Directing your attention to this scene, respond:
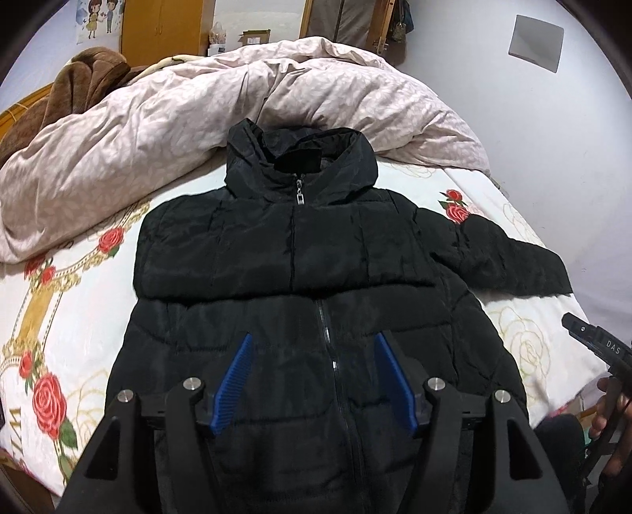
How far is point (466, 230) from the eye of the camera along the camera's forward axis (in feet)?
1.278

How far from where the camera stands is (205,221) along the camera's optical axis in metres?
0.294

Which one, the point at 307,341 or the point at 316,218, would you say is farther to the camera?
the point at 316,218

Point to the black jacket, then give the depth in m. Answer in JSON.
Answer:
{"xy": [300, 253], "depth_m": 0.288}

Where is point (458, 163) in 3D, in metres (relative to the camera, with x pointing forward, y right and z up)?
(0.592, 0.444, 0.330)

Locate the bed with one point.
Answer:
(79, 336)

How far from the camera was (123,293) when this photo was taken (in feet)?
0.896

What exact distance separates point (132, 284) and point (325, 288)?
0.247 m

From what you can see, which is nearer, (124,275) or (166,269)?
(166,269)

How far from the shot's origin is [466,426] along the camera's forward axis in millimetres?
61

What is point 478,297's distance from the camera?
0.348m

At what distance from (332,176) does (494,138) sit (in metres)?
1.388

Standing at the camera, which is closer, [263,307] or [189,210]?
[263,307]

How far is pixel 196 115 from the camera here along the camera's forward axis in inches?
14.59

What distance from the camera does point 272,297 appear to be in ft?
0.895

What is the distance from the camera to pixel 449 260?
34.2 cm

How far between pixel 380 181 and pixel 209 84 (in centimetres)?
45.1

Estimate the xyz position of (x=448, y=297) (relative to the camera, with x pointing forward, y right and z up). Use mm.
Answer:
(302, 188, -37)

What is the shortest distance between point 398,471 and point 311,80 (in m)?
0.712
